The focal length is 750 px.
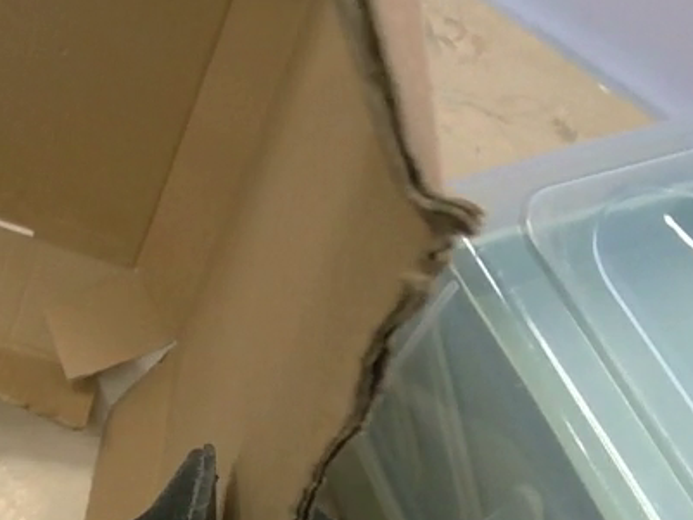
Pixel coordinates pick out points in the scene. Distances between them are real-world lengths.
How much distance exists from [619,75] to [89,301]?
0.476m

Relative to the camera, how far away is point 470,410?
0.812 ft

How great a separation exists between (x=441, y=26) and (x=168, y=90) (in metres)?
0.348

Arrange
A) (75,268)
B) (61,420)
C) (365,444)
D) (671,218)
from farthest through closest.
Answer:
(75,268), (61,420), (365,444), (671,218)

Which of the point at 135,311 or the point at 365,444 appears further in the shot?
the point at 135,311

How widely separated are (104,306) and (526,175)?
9.65 inches

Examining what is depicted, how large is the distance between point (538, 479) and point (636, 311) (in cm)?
5.7

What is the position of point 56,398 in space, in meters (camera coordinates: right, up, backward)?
(-0.155, -0.074, -0.381)

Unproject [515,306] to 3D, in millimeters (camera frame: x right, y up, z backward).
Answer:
(49, -14, -232)

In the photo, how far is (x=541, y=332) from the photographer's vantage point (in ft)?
0.745

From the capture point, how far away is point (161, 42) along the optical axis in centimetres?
34.0

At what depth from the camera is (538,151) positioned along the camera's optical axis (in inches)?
22.99

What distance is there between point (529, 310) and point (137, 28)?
216 millimetres

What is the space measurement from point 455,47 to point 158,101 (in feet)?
1.112

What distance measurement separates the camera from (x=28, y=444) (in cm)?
37.7

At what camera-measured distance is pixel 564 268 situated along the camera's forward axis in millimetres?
237

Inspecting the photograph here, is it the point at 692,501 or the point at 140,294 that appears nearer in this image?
the point at 692,501

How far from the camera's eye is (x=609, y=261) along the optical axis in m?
0.243

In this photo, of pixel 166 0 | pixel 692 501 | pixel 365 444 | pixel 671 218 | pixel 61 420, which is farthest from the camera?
pixel 61 420

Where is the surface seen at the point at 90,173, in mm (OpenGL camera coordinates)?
(-132, 45, -377)

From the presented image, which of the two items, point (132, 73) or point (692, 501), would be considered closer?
point (692, 501)

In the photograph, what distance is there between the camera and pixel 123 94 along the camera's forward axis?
1.156ft

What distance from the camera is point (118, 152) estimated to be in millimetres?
372
